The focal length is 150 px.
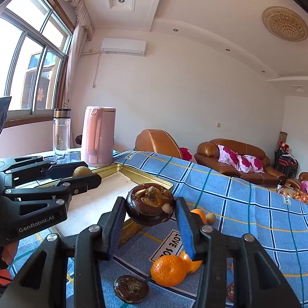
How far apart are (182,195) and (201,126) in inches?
102.20

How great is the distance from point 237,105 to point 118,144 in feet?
8.754

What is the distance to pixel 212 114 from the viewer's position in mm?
2713

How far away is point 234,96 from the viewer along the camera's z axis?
2.676 metres

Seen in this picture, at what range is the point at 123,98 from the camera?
7.940 feet

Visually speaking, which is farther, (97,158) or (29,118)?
(29,118)

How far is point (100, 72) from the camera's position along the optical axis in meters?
2.213

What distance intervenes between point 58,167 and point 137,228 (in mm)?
174

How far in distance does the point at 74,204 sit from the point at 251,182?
102.89 inches

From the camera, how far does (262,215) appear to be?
0.975 feet

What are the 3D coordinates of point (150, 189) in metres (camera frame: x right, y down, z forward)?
(-0.002, 0.028, 0.112)

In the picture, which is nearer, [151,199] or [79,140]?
[151,199]

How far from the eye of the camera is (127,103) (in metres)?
2.454

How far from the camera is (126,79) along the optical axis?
2327mm

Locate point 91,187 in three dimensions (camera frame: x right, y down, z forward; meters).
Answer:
(-0.070, 0.036, 0.149)

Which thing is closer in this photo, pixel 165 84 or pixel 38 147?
pixel 38 147

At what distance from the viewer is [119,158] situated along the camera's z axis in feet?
1.966

